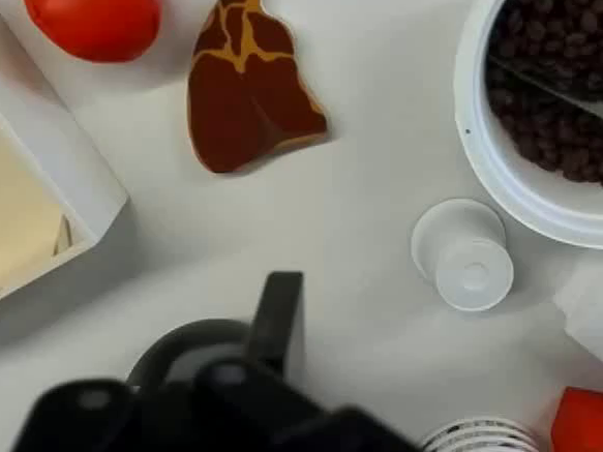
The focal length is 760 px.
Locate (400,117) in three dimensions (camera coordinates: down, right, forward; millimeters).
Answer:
(-54, 50, 376)

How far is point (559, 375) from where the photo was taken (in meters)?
0.432

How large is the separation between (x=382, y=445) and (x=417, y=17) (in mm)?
298

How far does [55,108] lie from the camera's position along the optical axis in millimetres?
364

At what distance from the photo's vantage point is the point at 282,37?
1.164ft

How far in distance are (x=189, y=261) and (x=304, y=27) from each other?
5.36 inches

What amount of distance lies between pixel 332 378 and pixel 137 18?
0.732ft

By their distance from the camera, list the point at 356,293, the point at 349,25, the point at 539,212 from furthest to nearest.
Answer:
the point at 356,293 > the point at 349,25 > the point at 539,212

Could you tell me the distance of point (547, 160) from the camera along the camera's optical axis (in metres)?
0.364

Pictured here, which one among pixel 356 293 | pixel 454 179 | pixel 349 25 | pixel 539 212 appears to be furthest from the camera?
pixel 356 293

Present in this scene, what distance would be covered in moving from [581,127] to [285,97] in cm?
14.4

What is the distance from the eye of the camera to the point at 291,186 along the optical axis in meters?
0.390

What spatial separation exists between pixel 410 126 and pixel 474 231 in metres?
0.062

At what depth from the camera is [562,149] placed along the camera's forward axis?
36.2 centimetres

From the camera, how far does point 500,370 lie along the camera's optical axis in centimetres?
43.1

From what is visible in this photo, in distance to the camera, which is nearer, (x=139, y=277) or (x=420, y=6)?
(x=420, y=6)

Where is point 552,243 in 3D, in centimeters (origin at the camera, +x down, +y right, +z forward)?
(0.9, 13.5, 39.7)

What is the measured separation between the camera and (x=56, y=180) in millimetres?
330

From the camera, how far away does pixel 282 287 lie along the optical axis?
14.8 cm

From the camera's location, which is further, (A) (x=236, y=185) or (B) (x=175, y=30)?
(A) (x=236, y=185)

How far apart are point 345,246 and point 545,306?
0.118m

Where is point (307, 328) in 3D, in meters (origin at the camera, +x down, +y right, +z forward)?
(0.057, 0.004, 0.421)

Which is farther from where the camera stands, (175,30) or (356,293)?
(356,293)
